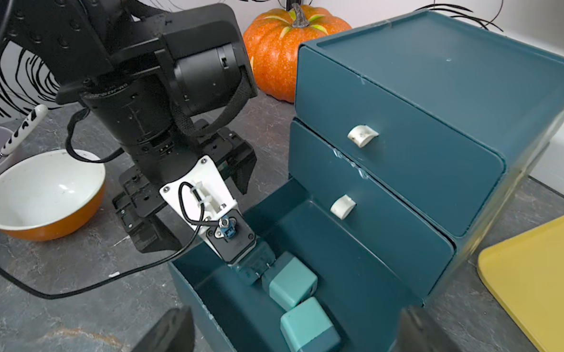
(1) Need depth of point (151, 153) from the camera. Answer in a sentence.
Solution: The depth of point (151, 153) is 26.2 centimeters.
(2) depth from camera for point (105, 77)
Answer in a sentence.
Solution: Along the camera's viewing axis, point (105, 77) is 21.0 centimeters out.
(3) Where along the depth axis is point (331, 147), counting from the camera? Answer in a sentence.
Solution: Along the camera's viewing axis, point (331, 147) is 29.8 centimeters out.
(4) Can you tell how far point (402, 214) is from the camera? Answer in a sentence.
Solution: In camera coordinates, point (402, 214) has a depth of 25.7 centimeters.
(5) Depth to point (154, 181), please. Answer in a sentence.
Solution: The estimated depth of point (154, 181) from the camera is 29.0 centimeters.
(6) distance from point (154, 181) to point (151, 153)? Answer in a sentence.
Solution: From point (154, 181) to point (151, 153) it is 3.6 centimeters.
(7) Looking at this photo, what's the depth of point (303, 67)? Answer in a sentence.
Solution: From the lens, point (303, 67) is about 28.7 centimeters away.
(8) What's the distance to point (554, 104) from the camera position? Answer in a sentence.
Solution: The range from the camera to point (554, 104) is 22.7 centimeters.
